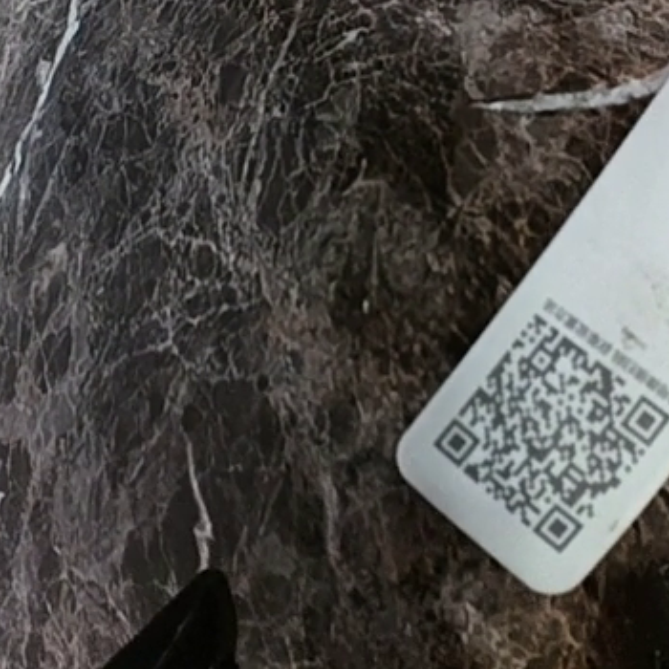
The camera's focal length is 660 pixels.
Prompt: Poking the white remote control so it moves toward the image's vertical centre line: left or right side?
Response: right

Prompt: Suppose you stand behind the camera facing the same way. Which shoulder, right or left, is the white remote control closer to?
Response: right

